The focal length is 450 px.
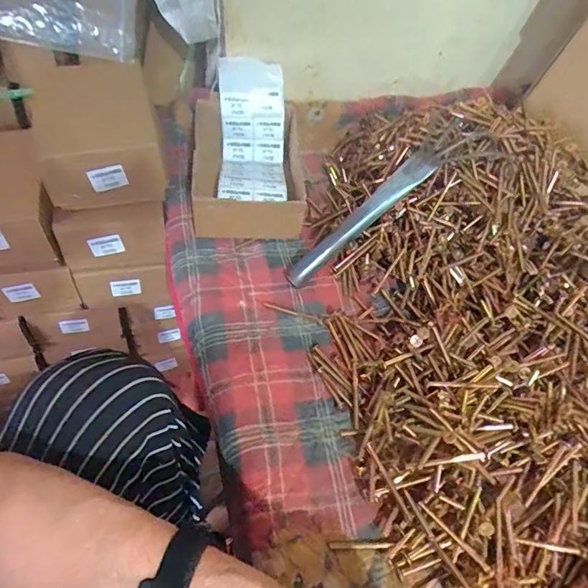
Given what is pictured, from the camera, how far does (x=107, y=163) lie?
19.61 inches

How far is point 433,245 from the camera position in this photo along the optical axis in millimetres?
551

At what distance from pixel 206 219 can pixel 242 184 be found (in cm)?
8.1

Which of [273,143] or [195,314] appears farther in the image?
[273,143]

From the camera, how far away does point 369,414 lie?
17.25 inches

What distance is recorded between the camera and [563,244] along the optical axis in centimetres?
56.8

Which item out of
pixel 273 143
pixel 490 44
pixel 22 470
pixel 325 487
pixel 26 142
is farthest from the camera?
pixel 490 44

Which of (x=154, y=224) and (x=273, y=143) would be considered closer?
(x=154, y=224)

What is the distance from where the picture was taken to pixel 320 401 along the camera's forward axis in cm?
45.0

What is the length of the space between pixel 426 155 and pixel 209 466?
0.612 m

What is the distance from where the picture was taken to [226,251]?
555 mm

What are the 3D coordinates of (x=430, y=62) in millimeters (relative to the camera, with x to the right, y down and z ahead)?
(223, -377, 732)

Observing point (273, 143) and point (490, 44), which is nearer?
point (273, 143)

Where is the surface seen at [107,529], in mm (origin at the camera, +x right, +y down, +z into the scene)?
(-114, 144, 274)

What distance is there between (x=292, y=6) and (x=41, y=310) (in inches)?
21.46

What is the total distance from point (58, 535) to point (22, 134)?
1.619 ft

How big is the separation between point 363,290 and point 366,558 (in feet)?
0.958

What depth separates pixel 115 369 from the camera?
354mm

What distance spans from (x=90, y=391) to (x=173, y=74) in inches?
22.14

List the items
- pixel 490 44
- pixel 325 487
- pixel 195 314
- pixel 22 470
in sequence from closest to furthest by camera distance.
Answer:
pixel 22 470 → pixel 325 487 → pixel 195 314 → pixel 490 44

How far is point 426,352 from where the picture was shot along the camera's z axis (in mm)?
460

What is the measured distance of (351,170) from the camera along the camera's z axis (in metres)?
0.643

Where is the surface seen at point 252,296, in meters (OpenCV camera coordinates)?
(-0.048, 0.003, 0.516)
